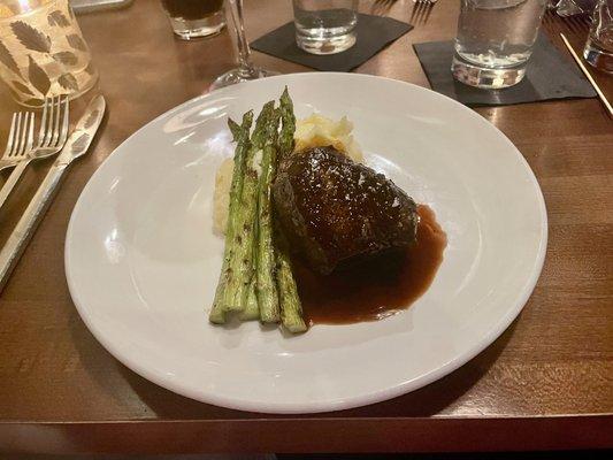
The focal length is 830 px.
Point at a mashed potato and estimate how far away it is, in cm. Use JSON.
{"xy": [304, 139], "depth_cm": 55.6}
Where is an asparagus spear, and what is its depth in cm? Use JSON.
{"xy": [282, 244], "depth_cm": 50.7}
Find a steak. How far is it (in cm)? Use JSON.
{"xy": [339, 209], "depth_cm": 47.9}
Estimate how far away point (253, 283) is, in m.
0.471
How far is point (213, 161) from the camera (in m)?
0.565
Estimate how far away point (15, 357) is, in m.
0.455
